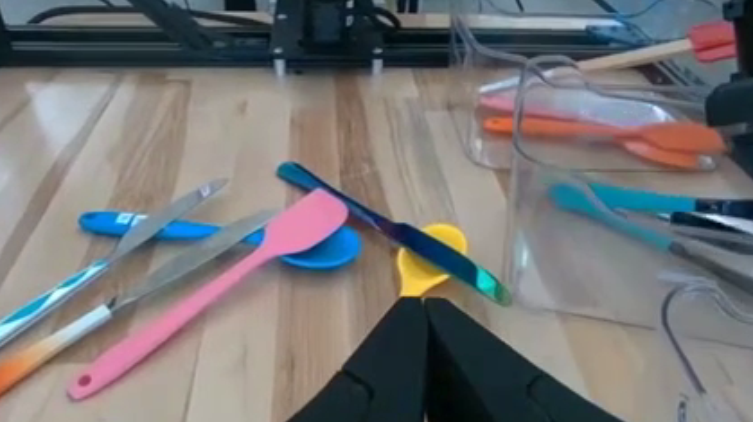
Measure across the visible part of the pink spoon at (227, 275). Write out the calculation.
Physical size ≈ 19.7 cm
Edges: (76, 379), (338, 201)
Apparent size = √((338 - 76)² + (379 - 201)²) = 317 px
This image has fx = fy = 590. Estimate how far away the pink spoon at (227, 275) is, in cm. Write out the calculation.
Distance = focal length · physical size / apparent size = 590 · 19.7 / 317 = 36.7 cm
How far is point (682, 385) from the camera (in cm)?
33.2
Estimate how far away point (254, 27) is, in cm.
68.3
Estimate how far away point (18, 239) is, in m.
0.406
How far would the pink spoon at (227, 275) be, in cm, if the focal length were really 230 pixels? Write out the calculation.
Distance = focal length · physical size / apparent size = 230 · 19.7 / 317 = 14.3 cm
